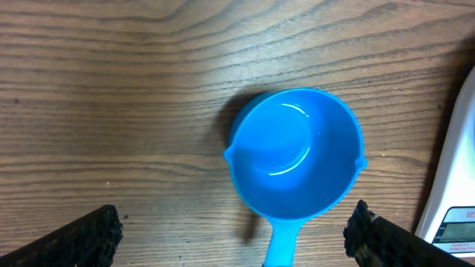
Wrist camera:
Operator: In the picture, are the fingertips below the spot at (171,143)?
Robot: yep
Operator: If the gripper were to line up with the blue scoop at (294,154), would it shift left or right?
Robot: right
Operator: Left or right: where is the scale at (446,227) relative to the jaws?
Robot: right
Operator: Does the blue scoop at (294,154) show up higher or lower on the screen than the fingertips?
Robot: higher
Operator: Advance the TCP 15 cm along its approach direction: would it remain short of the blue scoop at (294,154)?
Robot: nope
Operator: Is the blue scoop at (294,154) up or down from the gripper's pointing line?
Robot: down
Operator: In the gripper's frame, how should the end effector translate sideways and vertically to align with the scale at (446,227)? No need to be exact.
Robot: right by 19 cm and down by 10 cm
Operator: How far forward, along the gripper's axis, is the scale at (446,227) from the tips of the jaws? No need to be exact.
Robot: ~9 cm
